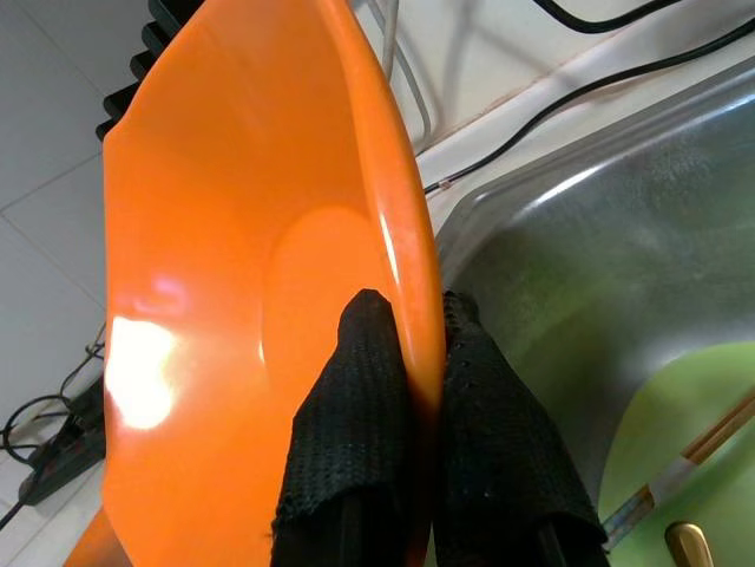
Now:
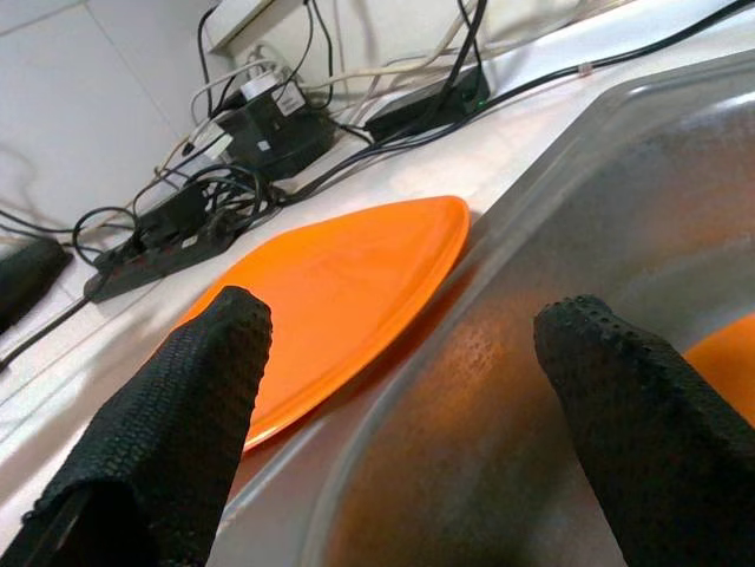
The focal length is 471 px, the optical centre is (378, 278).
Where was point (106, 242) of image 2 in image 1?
[42, 434]
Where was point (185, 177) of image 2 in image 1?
hidden
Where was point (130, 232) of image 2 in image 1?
[64, 418]
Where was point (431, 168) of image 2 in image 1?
hidden
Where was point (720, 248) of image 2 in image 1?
[581, 309]
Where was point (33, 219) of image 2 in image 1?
out of view
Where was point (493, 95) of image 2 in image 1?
hidden
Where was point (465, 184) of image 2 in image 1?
hidden
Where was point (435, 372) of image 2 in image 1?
hidden
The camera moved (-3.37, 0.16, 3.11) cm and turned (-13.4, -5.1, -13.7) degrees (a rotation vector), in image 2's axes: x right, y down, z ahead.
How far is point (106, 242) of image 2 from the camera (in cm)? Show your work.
Same point in image 1: (42, 434)
Lens distortion: small
With the camera's turn undone = (42, 434) rotated by (13.4, 5.1, 13.7) degrees = (98, 243)
Shift in x = 98 - 106 = -8 px, too small to triangulate
Depth ≈ 70.2 cm
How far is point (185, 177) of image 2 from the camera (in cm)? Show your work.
Same point in image 1: hidden, so can't triangulate
Depth ≈ 74.9 cm
